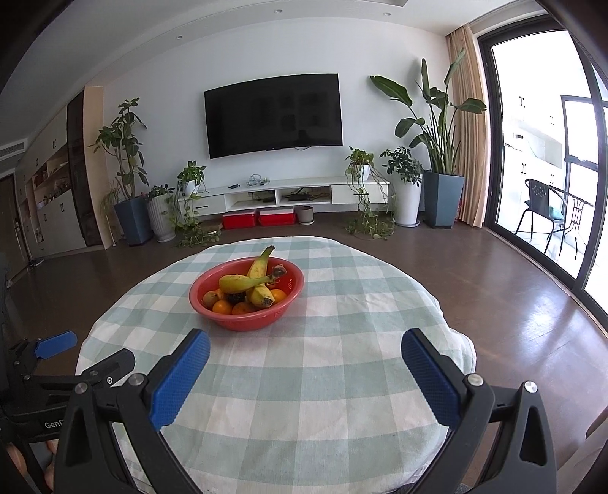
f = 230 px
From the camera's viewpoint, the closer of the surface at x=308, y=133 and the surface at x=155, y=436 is the surface at x=155, y=436.
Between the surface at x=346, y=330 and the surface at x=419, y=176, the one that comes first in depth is the surface at x=346, y=330.
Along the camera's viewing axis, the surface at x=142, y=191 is 2.15 meters out.
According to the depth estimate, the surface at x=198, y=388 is 0.25 meters from the camera.
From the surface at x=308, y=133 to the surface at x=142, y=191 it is 1.99 meters.
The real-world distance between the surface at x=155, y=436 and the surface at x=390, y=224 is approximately 2.20 meters.
